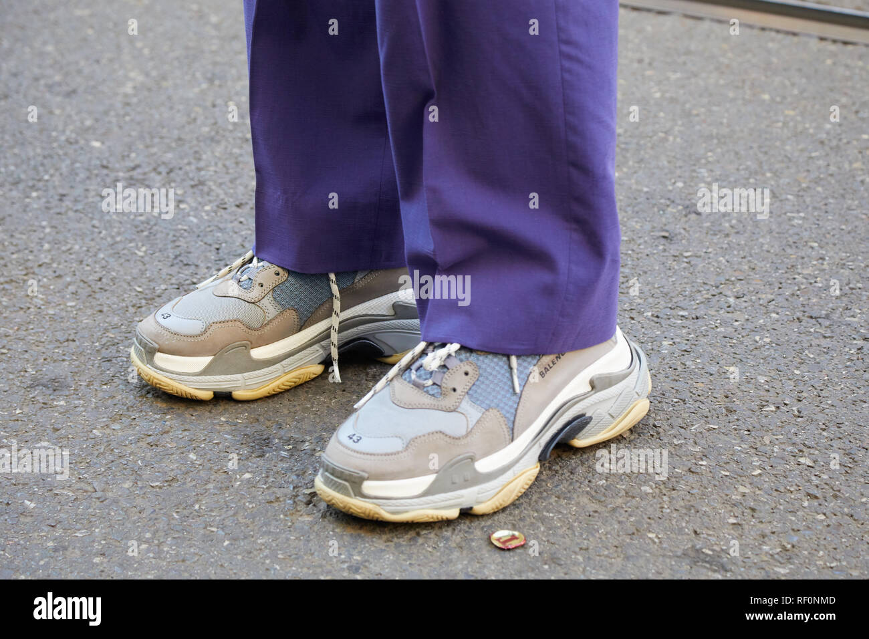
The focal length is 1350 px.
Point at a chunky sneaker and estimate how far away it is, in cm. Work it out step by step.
Location: (476, 428)
Edges: (315, 482), (646, 370)
Size in the image = sqrt((646 - 315)**2 + (482 - 370)**2) = 349 px
Physical size ~ 27.3 cm
Depth = focal length * physical size / size in the image = 1350 * 27.3 / 349 = 105.6 cm
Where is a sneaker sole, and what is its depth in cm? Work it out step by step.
Location: (515, 476)
Edges: (342, 510), (648, 408)
Size in the image = sqrt((648 - 342)**2 + (510 - 408)**2) = 323 px
Physical size ~ 25.1 cm
Depth = focal length * physical size / size in the image = 1350 * 25.1 / 323 = 104.9 cm
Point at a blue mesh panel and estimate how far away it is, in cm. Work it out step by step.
Location: (307, 291)
Edges: (275, 301), (355, 275)
Size in the image = sqrt((355 - 275)**2 + (301 - 275)**2) = 84 px
Physical size ~ 7.5 cm
Depth = focal length * physical size / size in the image = 1350 * 7.5 / 84 = 120.5 cm
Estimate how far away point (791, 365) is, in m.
1.261
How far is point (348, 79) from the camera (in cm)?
115.4
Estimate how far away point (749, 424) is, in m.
1.170
